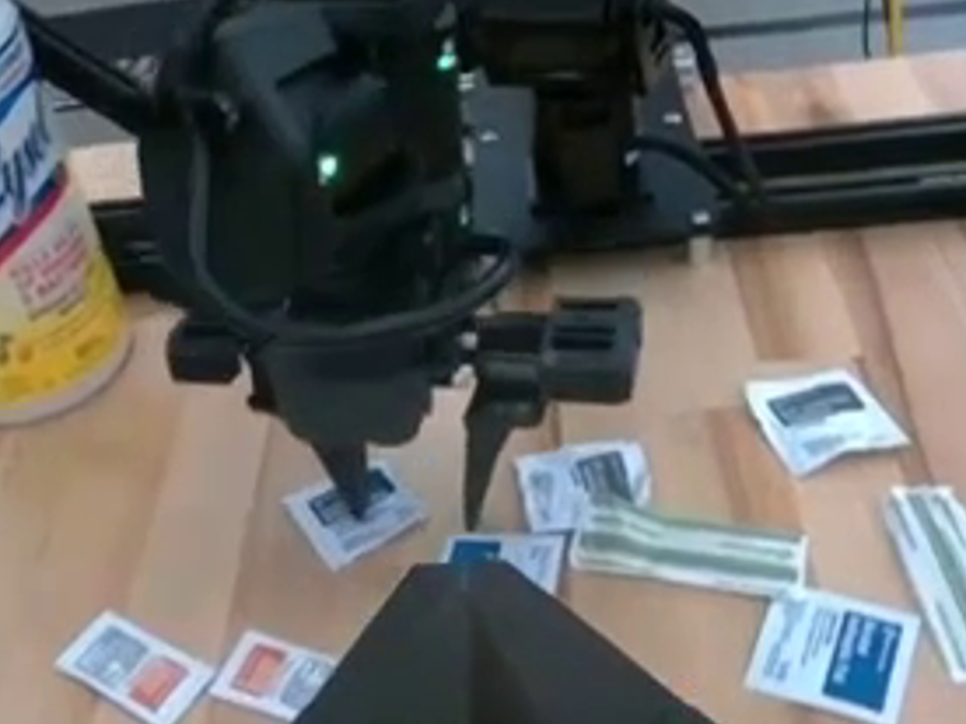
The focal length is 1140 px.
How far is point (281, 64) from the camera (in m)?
0.31
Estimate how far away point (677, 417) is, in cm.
50.4
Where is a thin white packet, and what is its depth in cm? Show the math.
Pixel: (820, 414)
Opposite edges: (764, 433), (878, 399)
Apparent size = √((878 − 764)² + (433 − 399)²) = 119 px
Actual size ≈ 5.2 cm
Depth = focal length × actual size / apparent size = 1140 × 5.2 / 119 = 49.8 cm
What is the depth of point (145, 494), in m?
0.53
